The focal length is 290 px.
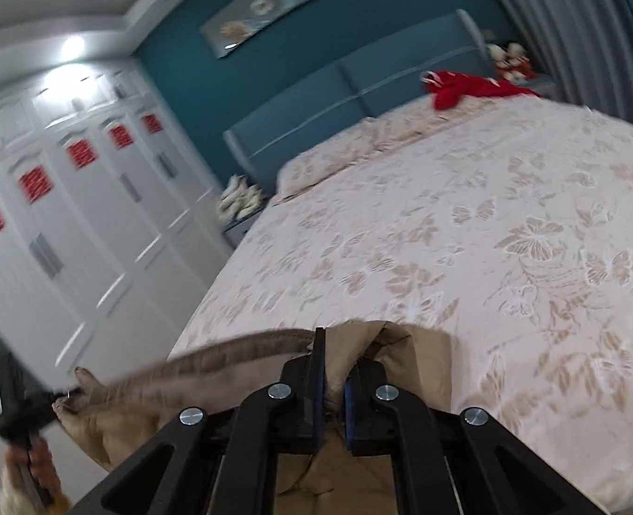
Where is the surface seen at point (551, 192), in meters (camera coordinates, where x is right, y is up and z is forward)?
(0.526, 0.150, 0.476)

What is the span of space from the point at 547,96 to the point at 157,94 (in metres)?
3.03

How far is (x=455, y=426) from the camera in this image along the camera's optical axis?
61mm

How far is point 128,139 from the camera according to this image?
1.63m

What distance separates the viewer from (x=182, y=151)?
214.9 centimetres

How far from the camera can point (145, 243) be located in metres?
1.59

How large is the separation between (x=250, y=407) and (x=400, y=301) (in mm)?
487

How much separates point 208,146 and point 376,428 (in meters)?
2.55

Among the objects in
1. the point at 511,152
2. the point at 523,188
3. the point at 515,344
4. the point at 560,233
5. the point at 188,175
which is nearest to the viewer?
the point at 515,344

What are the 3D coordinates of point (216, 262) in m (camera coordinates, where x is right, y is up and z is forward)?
(-0.768, -0.034, 2.107)

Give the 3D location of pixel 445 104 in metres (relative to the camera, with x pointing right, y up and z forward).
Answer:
(0.662, 0.803, 1.238)

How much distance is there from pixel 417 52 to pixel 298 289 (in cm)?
167.1

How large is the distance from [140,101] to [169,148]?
0.53 metres

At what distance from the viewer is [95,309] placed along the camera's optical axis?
1.15 m

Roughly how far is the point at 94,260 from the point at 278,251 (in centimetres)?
107.9

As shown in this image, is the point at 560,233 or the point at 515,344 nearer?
the point at 515,344

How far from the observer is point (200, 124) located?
210.8 cm

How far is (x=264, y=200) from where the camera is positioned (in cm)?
213.6

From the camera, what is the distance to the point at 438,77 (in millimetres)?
1346

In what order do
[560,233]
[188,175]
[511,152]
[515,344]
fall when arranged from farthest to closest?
[188,175], [511,152], [560,233], [515,344]

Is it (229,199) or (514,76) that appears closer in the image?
(514,76)

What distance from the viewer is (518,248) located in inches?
17.14

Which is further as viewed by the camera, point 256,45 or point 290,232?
point 256,45
